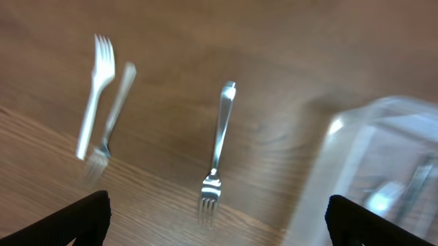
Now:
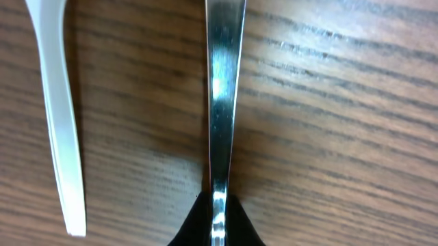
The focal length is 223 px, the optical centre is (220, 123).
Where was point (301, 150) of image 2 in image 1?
[153, 129]
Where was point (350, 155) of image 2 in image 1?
[166, 132]
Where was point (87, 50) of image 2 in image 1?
[102, 98]
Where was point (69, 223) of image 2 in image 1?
[78, 153]
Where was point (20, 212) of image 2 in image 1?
[64, 147]
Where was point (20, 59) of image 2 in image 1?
[85, 99]
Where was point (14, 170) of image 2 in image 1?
[69, 131]
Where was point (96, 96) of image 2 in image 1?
[101, 110]
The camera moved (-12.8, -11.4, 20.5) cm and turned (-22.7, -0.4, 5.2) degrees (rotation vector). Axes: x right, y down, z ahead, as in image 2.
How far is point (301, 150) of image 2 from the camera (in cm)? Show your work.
Same point in image 1: (153, 129)
Lens distortion: small
With the camera's turn undone = (153, 129) rotated by (22.7, 0.4, -5.2) degrees = (147, 44)
Shift in x = 147 − 301 = -154 px
Pixels from centre = 147 − 220 = -73 px
Depth = (focal length × move right − pixels from centre × move ahead) / shift = (223 × (-12.8) − (-73) × 20.5) / (-154) = (-2854.4 − (-1496.5)) / (-154) = -1357.9 / (-154) = 8.8 cm
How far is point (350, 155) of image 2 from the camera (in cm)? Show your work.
Same point in image 1: (166, 132)
Lens distortion: small
With the camera's turn undone = (166, 132) rotated by (22.7, 0.4, -5.2) degrees = (161, 46)
Shift in x = 161 − 350 = -189 px
Pixels from centre = 161 − 220 = -59 px
Depth = (focal length × move right − pixels from centre × move ahead) / shift = (223 × (-12.8) − (-59) × 20.5) / (-189) = (-2854.4 − (-1209.5)) / (-189) = -1644.9 / (-189) = 8.7 cm
